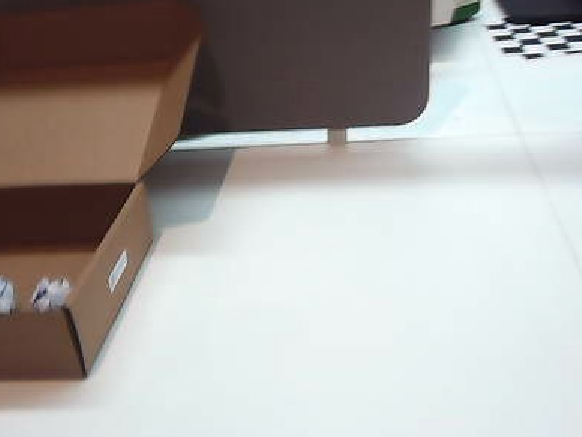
**Estimate depth: the spot at pixel [3, 87]. (in meters) Tell me briefly.**
Looks like 0.72 m.

**Are the camera and the spot at pixel [246, 272] more than 0.4 m apart?**
Yes.

**Kindly provide the distance between the spot at pixel [230, 210] and the spot at pixel [557, 406]. (in meters) Answer in a sentence.**
The distance is about 0.35 m.

**Find the distance between the spot at pixel [236, 138] and the camera. (in meters) Tell me briefly.**
0.82 m, roughly.

**Is distance camera to the spot at pixel [251, 398] smaller than 0.8 m?**
Yes.

**what depth is the spot at pixel [555, 104] at
(in meters) Answer in a sentence.**
That's 0.83 m.

